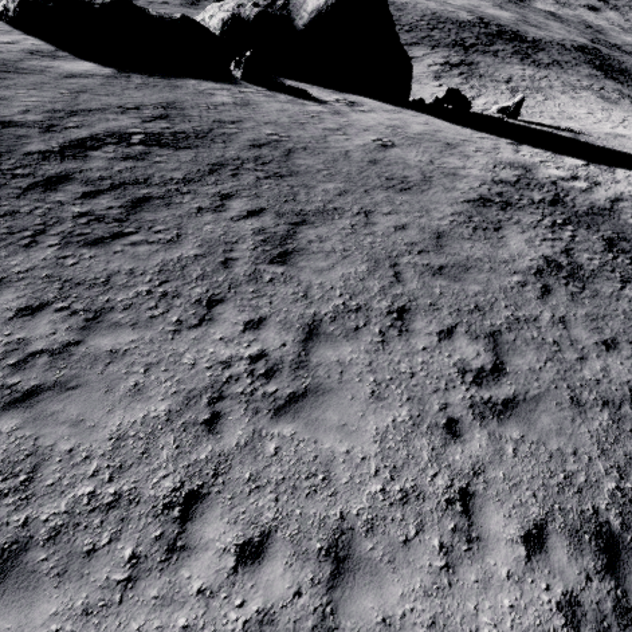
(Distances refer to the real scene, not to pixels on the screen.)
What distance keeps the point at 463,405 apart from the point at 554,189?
12468 millimetres

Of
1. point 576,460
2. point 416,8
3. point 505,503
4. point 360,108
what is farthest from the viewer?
point 416,8

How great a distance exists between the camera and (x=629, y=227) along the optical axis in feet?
49.7

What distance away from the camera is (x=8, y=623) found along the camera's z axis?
15.4 ft

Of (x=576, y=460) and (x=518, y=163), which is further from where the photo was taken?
(x=518, y=163)

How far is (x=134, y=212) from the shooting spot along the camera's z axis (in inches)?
410

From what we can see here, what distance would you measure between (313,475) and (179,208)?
7.60 m

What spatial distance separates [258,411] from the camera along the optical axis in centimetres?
719

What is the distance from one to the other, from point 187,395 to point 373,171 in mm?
10605

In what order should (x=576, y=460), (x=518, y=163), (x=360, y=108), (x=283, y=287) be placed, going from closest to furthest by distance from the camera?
(x=576, y=460)
(x=283, y=287)
(x=518, y=163)
(x=360, y=108)

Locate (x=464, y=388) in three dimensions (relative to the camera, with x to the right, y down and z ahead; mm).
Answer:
(2853, 1386, 8390)

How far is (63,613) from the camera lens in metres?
4.85

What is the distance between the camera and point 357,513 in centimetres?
627

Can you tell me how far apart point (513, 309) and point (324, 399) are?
565 cm

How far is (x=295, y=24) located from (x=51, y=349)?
24924mm

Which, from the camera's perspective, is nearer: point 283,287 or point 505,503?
point 505,503

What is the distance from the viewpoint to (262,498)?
617cm

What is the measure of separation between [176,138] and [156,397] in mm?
9801

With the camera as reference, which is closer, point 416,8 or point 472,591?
point 472,591

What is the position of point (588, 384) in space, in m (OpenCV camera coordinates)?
(5.63, 1.41, 9.09)

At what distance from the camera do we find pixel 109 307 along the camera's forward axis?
817 centimetres

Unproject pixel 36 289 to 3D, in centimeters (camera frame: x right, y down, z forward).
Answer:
(-540, -52, 814)

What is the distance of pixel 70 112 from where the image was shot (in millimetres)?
13395
